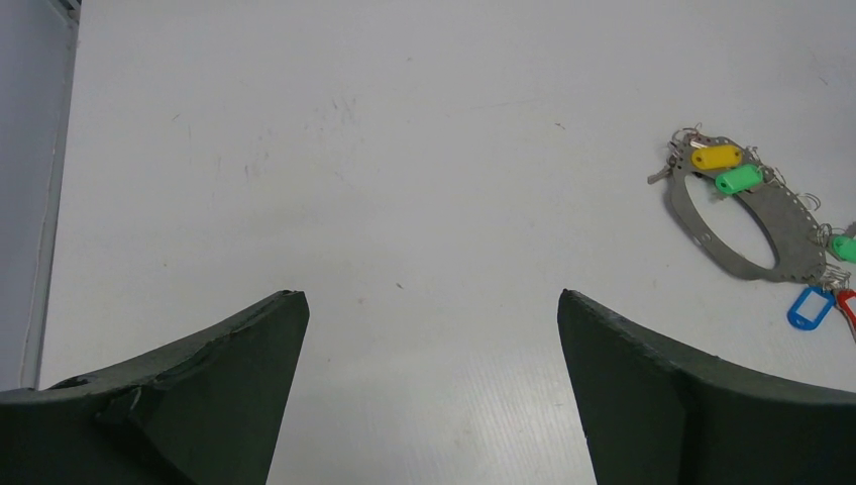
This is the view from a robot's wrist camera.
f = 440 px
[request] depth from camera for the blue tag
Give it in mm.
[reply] 373 millimetres.
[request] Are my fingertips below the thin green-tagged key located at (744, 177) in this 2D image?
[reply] Yes.
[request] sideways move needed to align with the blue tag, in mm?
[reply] 331 millimetres right.
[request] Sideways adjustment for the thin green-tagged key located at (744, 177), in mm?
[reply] 294 millimetres right.
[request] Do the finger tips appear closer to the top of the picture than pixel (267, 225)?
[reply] No.
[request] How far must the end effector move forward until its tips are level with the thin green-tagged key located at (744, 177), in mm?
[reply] 232 millimetres.
